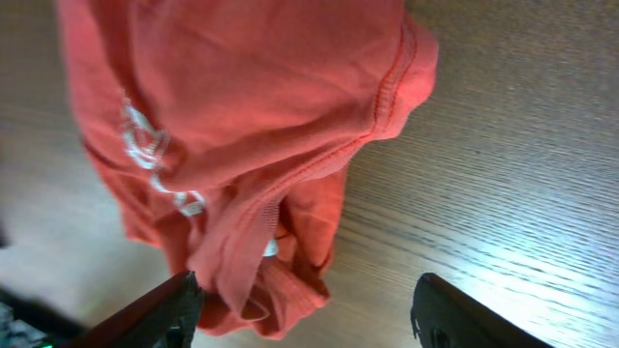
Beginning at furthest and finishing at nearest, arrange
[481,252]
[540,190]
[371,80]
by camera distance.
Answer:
[481,252] > [540,190] > [371,80]

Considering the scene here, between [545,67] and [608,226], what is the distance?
0.093 m

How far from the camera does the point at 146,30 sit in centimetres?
17.8

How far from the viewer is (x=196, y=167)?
181 millimetres

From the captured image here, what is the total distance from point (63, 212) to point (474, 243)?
15.98 inches

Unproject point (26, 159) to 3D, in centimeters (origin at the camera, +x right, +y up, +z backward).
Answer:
(-29.9, 1.4, -33.2)

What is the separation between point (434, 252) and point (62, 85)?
327 millimetres

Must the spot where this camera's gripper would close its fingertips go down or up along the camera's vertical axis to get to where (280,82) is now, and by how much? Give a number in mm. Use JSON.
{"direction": "up", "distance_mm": 78}

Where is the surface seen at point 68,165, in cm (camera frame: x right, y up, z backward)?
(-23.8, 0.7, -31.0)

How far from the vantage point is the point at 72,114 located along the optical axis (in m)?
0.278

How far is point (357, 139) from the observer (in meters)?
0.154

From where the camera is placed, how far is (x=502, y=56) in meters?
0.152

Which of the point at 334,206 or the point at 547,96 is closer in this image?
the point at 547,96

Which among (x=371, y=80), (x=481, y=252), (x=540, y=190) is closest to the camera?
(x=371, y=80)

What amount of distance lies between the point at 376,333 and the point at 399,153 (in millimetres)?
156

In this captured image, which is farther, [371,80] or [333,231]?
[333,231]

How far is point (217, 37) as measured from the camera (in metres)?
0.162

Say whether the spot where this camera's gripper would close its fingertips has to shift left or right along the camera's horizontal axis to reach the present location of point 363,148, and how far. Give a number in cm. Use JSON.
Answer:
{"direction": "right", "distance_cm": 3.5}

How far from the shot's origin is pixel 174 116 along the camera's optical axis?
0.178m

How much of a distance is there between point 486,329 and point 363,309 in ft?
0.671

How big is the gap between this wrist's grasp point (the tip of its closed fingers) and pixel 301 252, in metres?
0.124

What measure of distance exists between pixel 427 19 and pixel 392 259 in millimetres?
152

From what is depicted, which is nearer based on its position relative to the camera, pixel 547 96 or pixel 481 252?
pixel 547 96

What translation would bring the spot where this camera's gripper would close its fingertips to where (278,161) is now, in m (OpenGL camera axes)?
(-0.015, 0.041, -0.072)

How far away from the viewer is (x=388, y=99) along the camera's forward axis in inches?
5.66

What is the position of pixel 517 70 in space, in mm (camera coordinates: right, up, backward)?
(104, 50, -152)

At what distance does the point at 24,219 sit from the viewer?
38.5cm
